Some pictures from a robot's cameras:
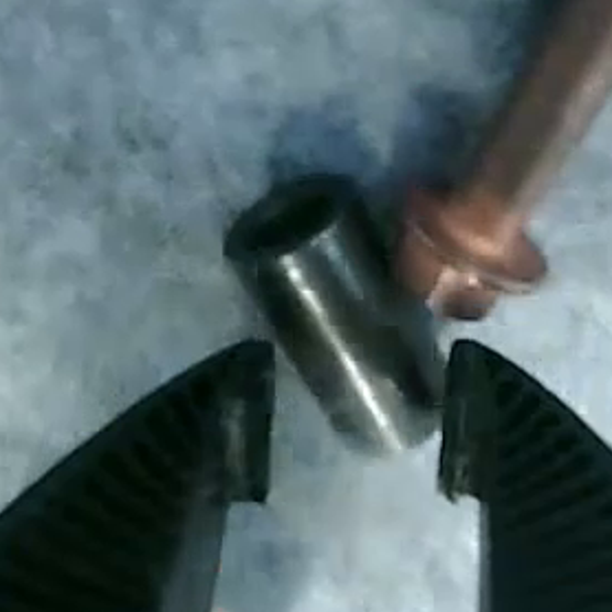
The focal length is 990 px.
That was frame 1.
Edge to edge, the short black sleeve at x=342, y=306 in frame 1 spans 1.7cm.
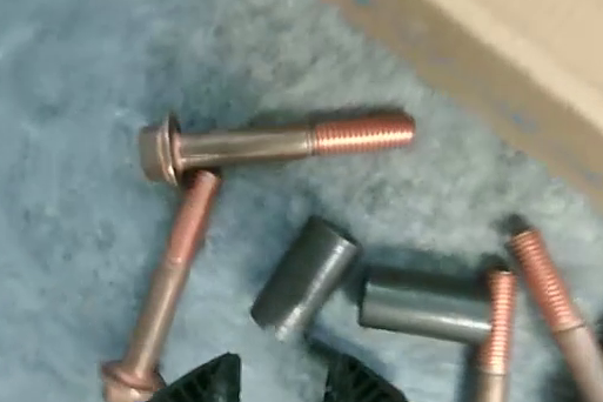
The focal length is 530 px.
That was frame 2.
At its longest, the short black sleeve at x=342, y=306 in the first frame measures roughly 3.8cm.
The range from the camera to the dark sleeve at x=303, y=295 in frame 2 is 14.4cm.
